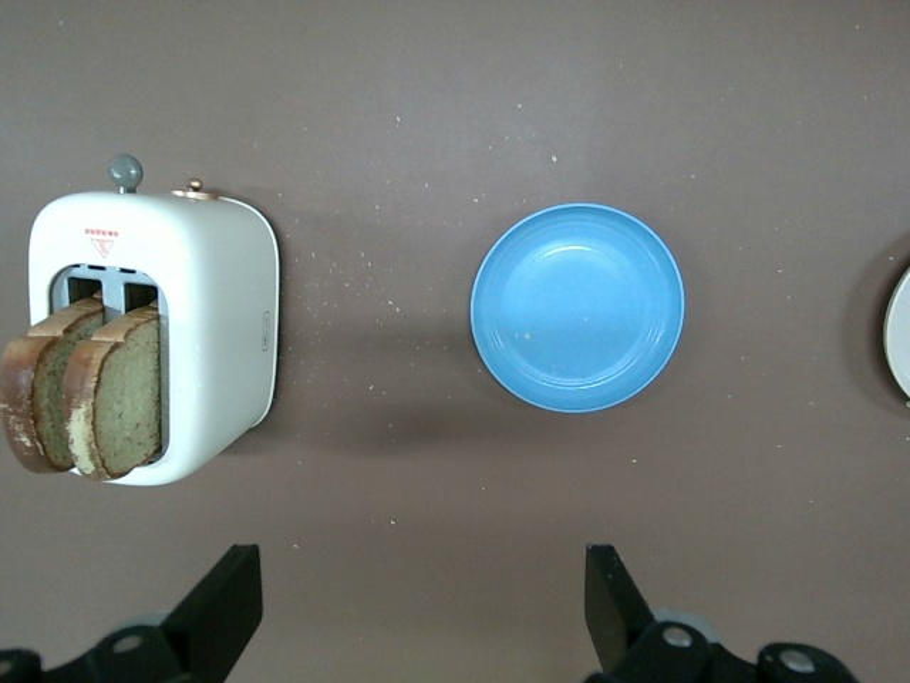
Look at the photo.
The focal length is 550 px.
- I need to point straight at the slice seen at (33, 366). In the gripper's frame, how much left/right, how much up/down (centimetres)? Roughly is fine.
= left by 25, up by 4
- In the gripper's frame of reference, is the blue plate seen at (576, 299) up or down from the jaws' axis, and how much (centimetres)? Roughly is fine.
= up by 8
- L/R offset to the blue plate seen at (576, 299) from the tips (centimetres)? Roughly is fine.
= right by 12
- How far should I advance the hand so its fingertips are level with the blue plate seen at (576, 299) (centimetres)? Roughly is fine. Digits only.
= 38
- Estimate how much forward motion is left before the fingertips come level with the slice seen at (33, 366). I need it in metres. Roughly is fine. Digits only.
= 0.18
